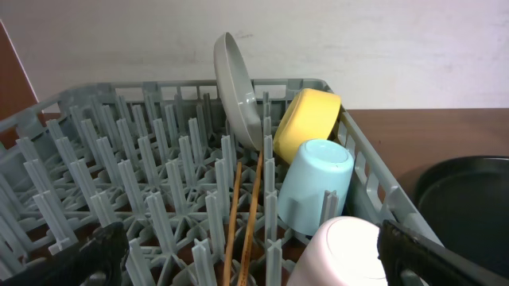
Comparing the light-blue cup with the yellow bowl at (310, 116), the fingertips are nearer to the light-blue cup.
